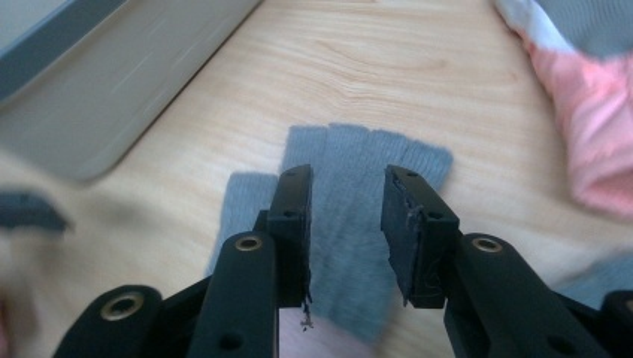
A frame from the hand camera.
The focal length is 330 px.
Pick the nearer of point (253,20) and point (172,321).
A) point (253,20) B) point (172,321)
B
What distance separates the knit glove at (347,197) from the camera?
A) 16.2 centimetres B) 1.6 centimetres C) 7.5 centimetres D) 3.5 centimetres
A
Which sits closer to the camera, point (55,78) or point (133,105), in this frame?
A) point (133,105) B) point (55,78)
B
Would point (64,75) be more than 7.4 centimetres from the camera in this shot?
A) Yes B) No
A
